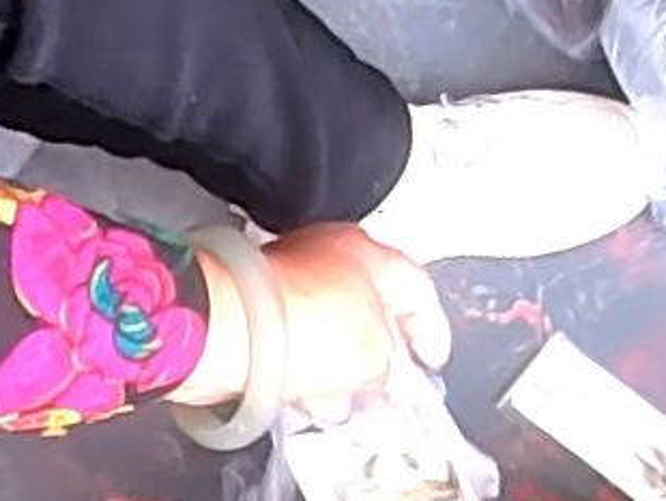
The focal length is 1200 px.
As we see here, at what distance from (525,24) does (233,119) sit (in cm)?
29.2

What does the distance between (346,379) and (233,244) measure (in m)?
0.060

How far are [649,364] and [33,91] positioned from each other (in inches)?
15.55

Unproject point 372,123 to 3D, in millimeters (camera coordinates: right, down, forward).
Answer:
(20, -61, 586)

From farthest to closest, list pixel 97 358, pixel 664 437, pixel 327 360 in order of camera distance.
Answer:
pixel 664 437 > pixel 327 360 > pixel 97 358

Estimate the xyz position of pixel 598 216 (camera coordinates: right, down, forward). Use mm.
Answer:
(154, -20, 691)

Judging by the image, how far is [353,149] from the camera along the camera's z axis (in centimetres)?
57.7

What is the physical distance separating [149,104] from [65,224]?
125 mm

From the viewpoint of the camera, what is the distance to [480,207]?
67.2 cm

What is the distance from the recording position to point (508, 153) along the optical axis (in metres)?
0.651

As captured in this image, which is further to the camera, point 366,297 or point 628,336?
point 628,336

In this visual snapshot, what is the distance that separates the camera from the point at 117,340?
359 millimetres

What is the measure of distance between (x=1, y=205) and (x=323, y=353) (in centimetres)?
11.6

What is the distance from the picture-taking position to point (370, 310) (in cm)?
42.2

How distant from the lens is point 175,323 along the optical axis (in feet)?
1.218

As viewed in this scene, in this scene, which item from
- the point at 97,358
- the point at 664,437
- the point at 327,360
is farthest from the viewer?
the point at 664,437

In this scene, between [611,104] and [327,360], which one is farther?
[611,104]

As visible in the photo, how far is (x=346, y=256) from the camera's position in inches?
16.93

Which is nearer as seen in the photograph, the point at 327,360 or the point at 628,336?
the point at 327,360

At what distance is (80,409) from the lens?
1.214 feet

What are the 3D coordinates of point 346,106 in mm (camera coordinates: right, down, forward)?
(7, -66, 566)

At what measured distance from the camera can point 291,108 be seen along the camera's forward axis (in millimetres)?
542

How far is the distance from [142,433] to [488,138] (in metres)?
0.257
